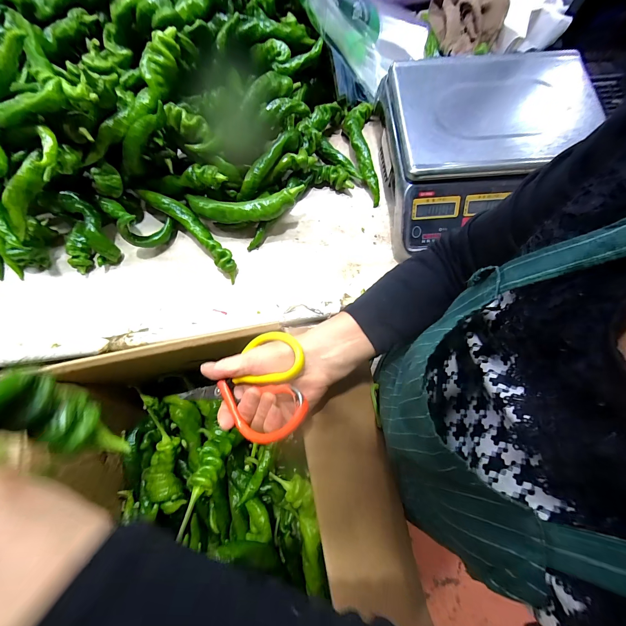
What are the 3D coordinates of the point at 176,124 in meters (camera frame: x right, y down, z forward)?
(-0.207, -0.286, 0.434)

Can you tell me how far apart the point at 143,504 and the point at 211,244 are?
0.42m

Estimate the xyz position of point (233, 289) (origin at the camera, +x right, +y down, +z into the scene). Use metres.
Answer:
(-0.140, -0.042, 0.501)

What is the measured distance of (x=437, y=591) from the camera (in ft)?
3.27

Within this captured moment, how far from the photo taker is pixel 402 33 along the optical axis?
0.68m

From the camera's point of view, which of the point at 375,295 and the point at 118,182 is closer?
the point at 375,295

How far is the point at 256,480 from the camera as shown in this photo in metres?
0.42

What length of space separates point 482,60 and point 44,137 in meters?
0.68

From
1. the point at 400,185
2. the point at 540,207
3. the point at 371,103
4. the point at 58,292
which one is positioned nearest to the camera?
the point at 540,207

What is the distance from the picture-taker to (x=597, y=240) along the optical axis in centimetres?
15.0

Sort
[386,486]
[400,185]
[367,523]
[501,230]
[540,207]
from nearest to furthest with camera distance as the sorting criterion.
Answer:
[540,207]
[501,230]
[367,523]
[386,486]
[400,185]

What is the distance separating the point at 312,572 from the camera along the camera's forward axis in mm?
409

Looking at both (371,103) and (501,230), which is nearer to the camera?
(501,230)

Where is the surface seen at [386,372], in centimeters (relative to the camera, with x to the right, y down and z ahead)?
(10.0, 8.0, 38.7)

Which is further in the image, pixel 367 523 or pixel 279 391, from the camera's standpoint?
pixel 367 523

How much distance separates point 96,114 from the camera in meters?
0.40

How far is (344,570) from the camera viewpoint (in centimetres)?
28.0

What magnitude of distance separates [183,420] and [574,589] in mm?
477

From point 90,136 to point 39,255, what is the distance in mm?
228

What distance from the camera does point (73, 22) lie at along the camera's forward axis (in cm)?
43.5

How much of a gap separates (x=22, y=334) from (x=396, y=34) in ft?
3.25

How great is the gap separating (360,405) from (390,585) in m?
0.19

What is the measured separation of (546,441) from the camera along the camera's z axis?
157 millimetres
